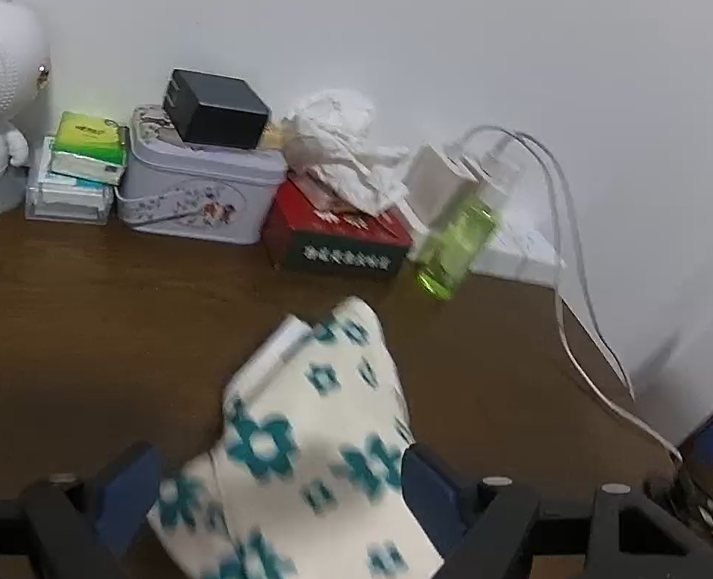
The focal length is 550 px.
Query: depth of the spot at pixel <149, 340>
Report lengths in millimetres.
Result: 269 millimeters.
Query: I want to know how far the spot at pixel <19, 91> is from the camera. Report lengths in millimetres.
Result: 254 millimeters.
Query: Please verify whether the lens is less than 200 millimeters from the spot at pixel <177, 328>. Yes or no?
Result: No.
